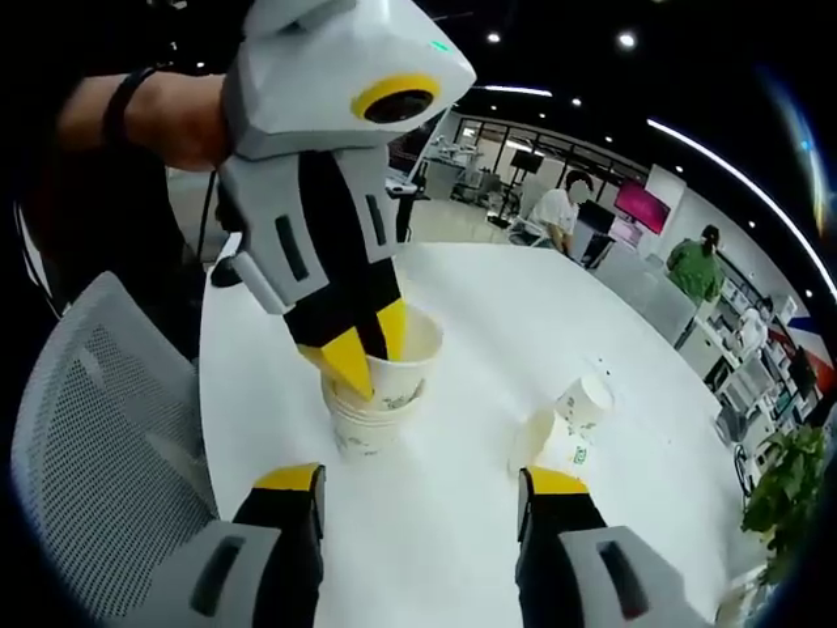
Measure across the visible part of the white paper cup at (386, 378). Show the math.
Real size ≈ 7.4 cm
Edge pixels: (359, 409), (436, 323)
Size in the image = √((436 − 359)² + (409 − 323)²) = 115 px
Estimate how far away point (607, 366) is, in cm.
45.7
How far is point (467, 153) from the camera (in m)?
4.479
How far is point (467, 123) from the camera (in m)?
4.817
